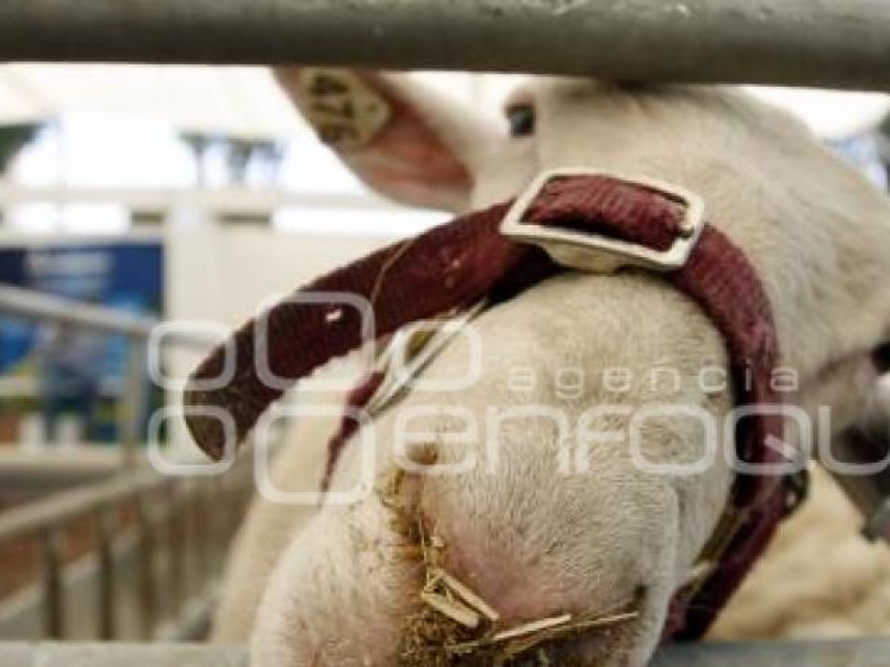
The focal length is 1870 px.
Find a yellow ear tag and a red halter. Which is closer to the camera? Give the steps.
Yellow ear tag: at (342, 108), depth ~ 61.6 cm
Red halter: at (504, 273), depth ~ 47.7 cm
Comparison: 47.7 < 61.6
Answer: red halter
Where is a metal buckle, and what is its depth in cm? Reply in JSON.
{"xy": [596, 244], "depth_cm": 46.2}
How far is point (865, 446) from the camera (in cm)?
62.9
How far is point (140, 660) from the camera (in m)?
0.437
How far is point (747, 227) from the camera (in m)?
0.514
